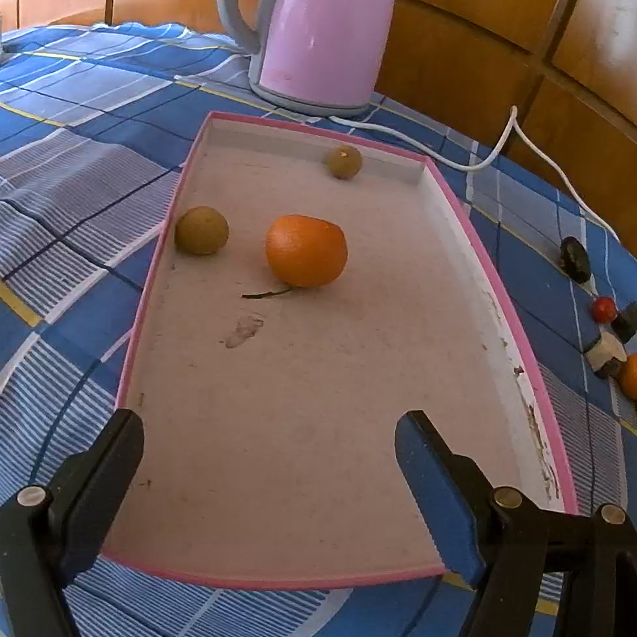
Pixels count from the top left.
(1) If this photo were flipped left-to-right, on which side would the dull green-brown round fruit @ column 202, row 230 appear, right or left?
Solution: right
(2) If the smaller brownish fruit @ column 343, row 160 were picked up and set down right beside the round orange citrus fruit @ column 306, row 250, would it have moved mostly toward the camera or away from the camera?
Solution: toward the camera
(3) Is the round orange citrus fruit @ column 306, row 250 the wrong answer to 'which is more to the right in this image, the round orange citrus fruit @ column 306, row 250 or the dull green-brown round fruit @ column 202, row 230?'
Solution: no
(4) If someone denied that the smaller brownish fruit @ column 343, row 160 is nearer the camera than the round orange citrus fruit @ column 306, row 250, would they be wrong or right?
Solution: right
